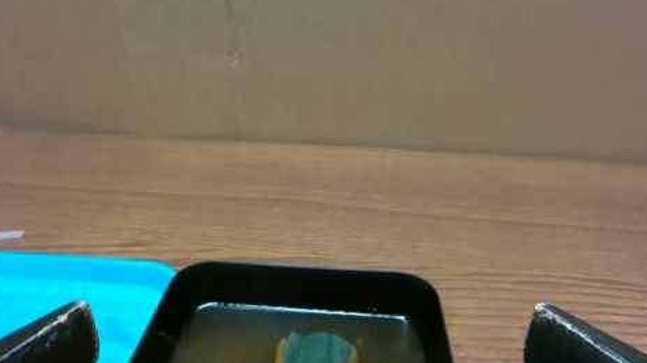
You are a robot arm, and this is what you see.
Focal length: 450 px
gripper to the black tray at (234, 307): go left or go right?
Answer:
left
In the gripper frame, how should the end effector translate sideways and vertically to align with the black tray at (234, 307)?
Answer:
58mm left, 172mm down
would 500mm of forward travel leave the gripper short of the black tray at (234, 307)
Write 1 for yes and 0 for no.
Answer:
0
